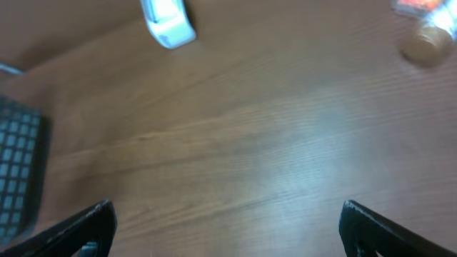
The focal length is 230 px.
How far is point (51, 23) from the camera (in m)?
0.697
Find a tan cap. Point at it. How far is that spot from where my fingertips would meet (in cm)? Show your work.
Where the fingertips would meet: at (225, 212), depth ≈ 9.5 cm
Tan cap: at (427, 46), depth ≈ 31.9 cm
Ahead = object depth − fingertip depth = 31.9 − 9.5 = 22.4 cm
Right of the fingertips ≈ 28.0 cm
Down from the fingertips ≈ -14.7 cm
Total distance = √(ahead² + right² + down²) = √(22.4² + 28.0² + (-14.7)²) = 38.8 cm
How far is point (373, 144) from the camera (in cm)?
34.2
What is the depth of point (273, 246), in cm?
35.3
